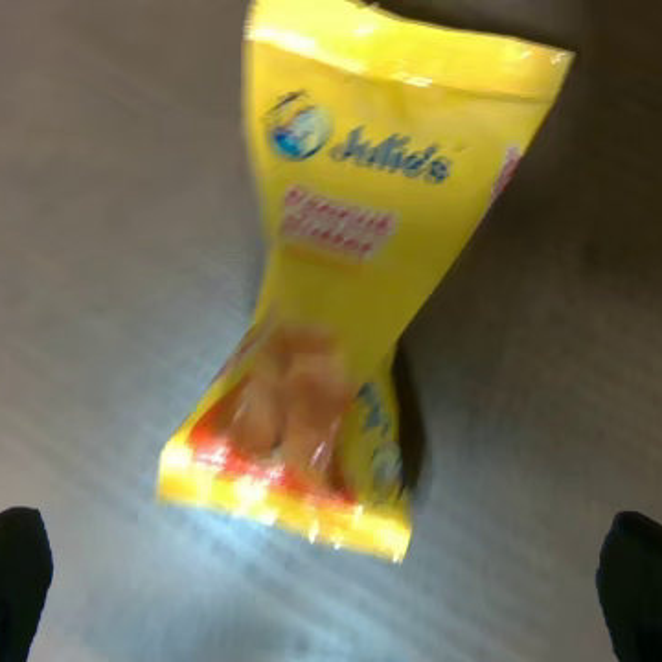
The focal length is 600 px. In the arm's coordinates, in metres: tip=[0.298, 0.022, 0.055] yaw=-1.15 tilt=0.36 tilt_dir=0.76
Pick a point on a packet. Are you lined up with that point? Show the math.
Packet: at (398, 103)
Where the gripper would land: (335, 469)
Offset right in the image ≈ 0.011 m
Offset up in the image ≈ 0.076 m
Image right, in the arm's axes = (cos(yaw), sin(yaw)) = (cos(-1.15), sin(-1.15)) = (0.408, -0.913)
Image up, in the arm's axes = (-sin(yaw), cos(yaw)) = (0.913, 0.408)
Move = offset right × image right + offset up × image up = 0.011 × (0.408, -0.913) + 0.076 × (0.913, 0.408) = (0.074, 0.021) m
Target = tip + move = (0.298, 0.022) + (0.074, 0.021) = (0.372, 0.043) m
Length of the move = √(0.074² + 0.021²) = 0.077 m
Lined up (within 0.02 m)? 0.077 ≥ 0.02, so no
